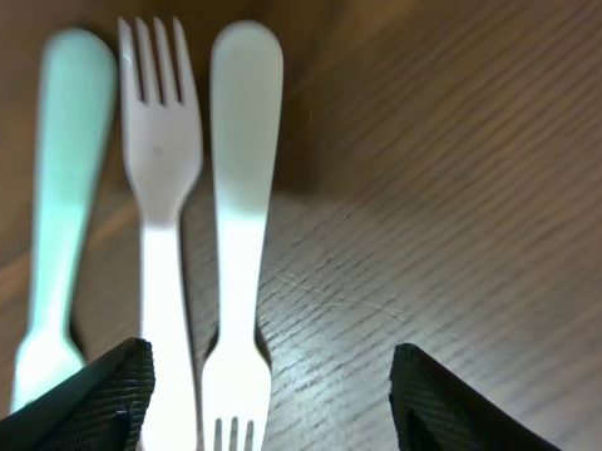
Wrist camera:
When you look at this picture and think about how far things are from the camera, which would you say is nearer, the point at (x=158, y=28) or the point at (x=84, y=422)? The point at (x=84, y=422).
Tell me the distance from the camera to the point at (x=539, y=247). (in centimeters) 14.5 cm.
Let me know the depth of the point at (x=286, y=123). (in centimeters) 13.5 cm.
